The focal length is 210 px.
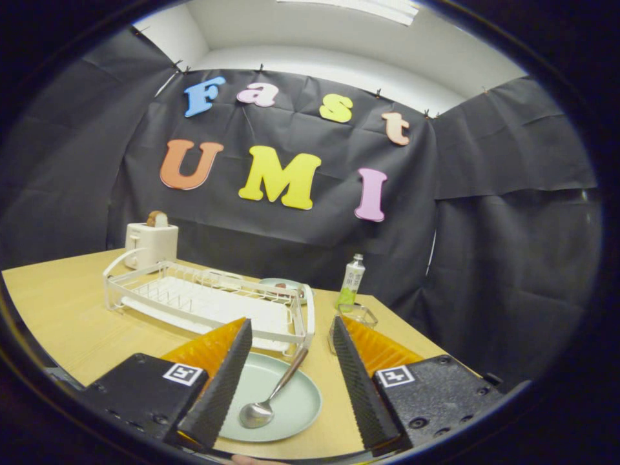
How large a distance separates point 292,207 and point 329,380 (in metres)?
0.789

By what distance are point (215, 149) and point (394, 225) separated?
3.198ft

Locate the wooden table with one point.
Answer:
(71, 310)

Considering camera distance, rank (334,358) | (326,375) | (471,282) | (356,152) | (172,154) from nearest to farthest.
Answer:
1. (326,375)
2. (334,358)
3. (471,282)
4. (172,154)
5. (356,152)

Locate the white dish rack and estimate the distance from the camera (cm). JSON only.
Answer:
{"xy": [208, 300], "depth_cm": 43.4}

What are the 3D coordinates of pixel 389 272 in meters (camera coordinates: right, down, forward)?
(0.401, 0.229, 0.979)

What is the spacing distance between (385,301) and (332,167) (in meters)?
0.812

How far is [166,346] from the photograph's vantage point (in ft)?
0.722

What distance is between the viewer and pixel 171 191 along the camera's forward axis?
79.2 cm

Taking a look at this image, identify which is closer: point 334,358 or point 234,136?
point 334,358

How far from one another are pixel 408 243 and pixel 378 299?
0.360 m

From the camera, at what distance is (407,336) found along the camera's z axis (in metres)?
0.435

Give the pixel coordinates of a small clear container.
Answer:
(357,314)

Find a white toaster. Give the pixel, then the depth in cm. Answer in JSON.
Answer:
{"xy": [152, 244], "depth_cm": 48.0}

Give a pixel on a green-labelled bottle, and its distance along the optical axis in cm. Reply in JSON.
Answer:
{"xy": [351, 281], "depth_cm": 59.8}

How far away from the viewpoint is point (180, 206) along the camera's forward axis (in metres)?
0.809

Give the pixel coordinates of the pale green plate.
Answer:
[278,400]

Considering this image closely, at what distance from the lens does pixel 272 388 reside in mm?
196

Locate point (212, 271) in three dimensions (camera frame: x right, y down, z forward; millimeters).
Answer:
(-355, 163, 688)

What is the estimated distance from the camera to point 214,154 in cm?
84.1

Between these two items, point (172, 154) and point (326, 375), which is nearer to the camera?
point (326, 375)

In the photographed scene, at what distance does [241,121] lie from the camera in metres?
0.867

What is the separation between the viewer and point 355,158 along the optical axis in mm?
986
